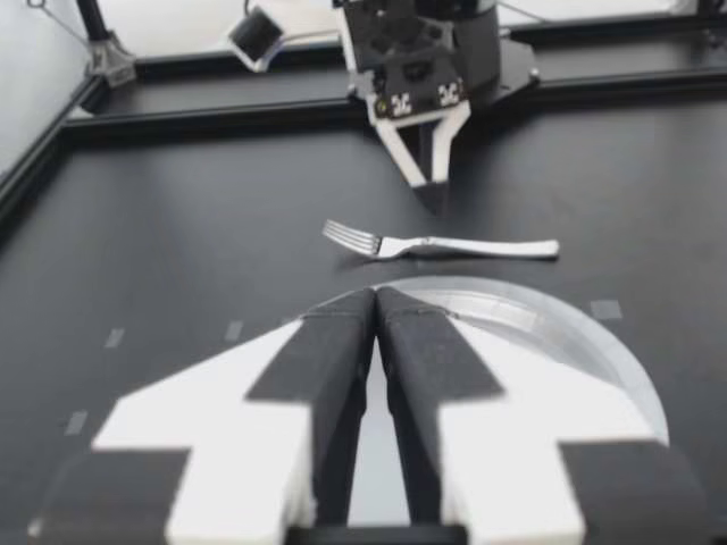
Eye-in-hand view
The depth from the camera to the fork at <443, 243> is 22.0in.
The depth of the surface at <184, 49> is 40.0in.
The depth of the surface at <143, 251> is 24.0in.
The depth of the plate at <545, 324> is 18.4in.
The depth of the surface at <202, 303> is 21.4in.
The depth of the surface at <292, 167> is 27.4in.
